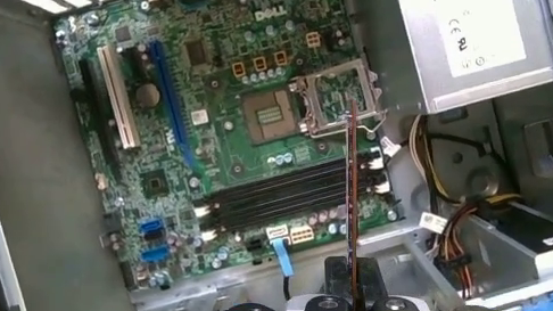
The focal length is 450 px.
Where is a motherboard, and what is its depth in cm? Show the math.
Position in the image: (212, 104)
Endpoints: (90, 156), (376, 89)
Size in pixels = √((376 − 90)² + (156 − 89)²) = 294 px
Real size ≈ 24.9 cm
Distance = focal length × real size / size in pixels = 450 × 24.9 / 294 = 38.1 cm
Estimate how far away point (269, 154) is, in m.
0.39
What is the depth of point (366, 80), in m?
0.36
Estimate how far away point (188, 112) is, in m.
0.39
